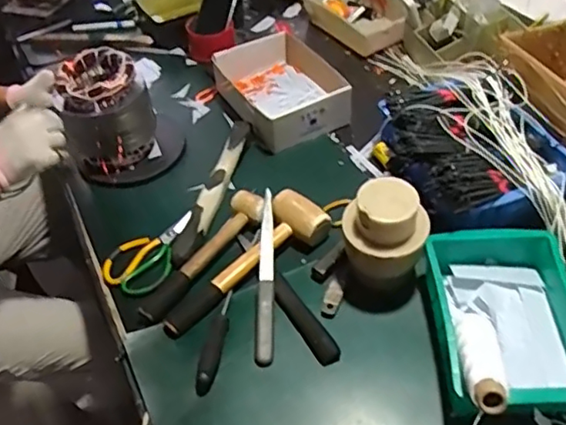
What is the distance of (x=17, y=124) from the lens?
84.1 centimetres

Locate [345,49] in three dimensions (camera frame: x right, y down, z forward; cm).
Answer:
(13.9, -36.1, 129.6)

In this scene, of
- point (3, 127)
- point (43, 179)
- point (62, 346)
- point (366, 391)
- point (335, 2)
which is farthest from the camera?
point (335, 2)

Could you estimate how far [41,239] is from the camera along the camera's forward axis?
1.259m

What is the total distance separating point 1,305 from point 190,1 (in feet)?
2.563

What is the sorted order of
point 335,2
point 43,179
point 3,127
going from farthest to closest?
point 335,2, point 43,179, point 3,127

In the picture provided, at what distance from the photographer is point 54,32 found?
129.8 cm

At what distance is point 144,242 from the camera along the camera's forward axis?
91.5cm

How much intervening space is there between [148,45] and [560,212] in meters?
0.896

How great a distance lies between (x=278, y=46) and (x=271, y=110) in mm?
155

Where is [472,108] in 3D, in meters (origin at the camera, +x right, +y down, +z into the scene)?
(0.302, -0.166, 0.926)

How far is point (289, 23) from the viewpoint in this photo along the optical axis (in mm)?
1331

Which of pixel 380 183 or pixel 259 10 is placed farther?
pixel 259 10

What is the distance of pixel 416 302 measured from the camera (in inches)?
32.11

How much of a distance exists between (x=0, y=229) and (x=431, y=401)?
909 mm

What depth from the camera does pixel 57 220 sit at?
1245 millimetres

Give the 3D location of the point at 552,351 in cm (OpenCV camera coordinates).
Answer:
(33.2, 17.1, 70.5)

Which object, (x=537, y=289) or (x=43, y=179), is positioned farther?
(x=43, y=179)

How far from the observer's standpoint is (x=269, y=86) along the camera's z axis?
1.149 meters

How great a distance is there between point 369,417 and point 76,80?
0.714 meters

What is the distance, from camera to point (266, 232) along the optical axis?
88.4 centimetres

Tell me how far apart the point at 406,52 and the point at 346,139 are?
26.7 cm

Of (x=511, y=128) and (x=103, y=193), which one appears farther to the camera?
(x=103, y=193)
